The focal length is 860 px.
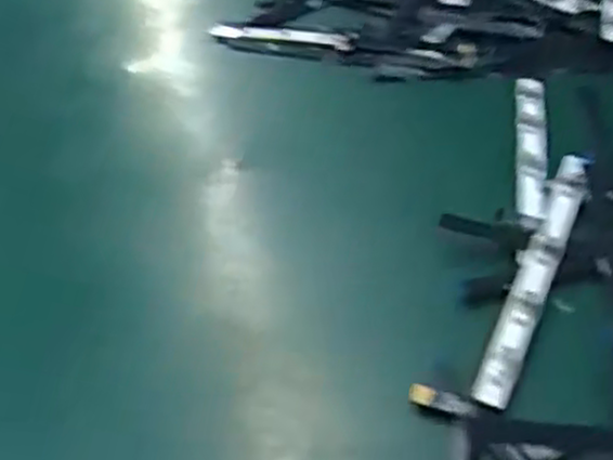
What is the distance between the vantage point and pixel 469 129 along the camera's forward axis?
0.178 meters

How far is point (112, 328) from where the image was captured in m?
0.494

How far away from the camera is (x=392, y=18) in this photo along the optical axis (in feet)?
0.706

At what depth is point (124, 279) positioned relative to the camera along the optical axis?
478mm

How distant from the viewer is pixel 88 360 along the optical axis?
1.680ft

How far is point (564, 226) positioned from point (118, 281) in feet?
1.189

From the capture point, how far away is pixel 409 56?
20.1 centimetres

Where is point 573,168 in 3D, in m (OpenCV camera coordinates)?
(0.049, -0.011, 0.161)

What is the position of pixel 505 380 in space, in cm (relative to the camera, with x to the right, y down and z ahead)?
(3.0, 2.3, 13.0)

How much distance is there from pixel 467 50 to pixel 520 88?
22mm

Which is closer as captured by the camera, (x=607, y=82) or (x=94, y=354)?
(x=607, y=82)

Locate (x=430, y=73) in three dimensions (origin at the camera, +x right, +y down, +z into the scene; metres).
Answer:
(0.028, -0.035, 0.196)

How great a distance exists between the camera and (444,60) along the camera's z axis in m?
0.199

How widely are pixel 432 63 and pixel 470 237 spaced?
0.204ft

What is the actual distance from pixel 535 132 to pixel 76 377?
0.406 m

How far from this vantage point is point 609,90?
186mm

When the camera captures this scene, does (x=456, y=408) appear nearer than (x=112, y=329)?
Yes

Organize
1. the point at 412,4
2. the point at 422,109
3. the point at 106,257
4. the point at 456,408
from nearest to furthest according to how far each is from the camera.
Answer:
the point at 456,408
the point at 422,109
the point at 412,4
the point at 106,257

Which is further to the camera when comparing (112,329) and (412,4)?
(112,329)

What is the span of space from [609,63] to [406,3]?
0.181 feet

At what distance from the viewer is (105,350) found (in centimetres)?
50.1

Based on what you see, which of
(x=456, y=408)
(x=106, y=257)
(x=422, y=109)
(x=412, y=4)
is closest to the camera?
(x=456, y=408)
